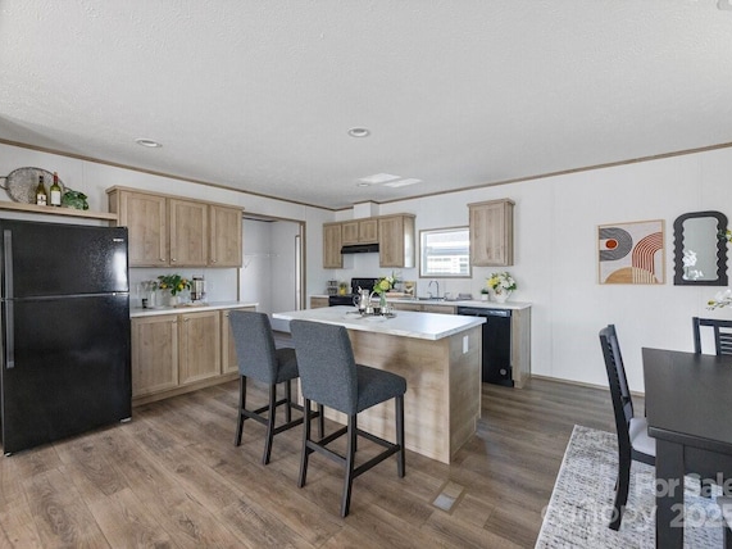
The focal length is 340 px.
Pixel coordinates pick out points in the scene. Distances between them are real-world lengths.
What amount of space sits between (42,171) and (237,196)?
6.99 feet

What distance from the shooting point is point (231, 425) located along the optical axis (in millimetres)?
3044

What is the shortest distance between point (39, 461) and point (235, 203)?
349 centimetres

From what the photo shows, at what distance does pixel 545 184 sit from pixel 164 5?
4228 mm

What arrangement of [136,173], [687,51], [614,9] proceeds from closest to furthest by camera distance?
[614,9]
[687,51]
[136,173]

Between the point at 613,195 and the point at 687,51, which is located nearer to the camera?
the point at 687,51

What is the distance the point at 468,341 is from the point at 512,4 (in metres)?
2.10

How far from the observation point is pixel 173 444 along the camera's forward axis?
106 inches

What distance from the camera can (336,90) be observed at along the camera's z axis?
2259mm

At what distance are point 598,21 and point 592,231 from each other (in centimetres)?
292

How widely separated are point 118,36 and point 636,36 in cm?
262

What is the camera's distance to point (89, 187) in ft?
11.8

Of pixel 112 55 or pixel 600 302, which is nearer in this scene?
pixel 112 55

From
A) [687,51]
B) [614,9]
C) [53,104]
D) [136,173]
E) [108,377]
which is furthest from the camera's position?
[136,173]

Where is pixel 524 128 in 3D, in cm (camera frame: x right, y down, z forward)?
(133, -122, 293)

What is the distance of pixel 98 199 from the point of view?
12.0 ft

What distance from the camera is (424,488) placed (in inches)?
84.8

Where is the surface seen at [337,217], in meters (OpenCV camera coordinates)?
(-0.54, -1.08, 6.53)

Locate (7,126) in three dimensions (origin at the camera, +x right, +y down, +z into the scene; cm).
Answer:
(-296, -122, 277)

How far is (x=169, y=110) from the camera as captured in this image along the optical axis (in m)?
2.52

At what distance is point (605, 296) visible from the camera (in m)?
3.98

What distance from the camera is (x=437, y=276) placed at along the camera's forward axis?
5.32m

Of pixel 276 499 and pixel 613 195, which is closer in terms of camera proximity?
pixel 276 499
